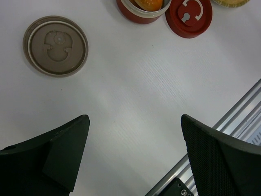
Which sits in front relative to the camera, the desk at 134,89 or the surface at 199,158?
The surface at 199,158
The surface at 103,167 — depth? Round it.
Roughly 34cm
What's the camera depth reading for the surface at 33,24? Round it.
Roughly 29cm
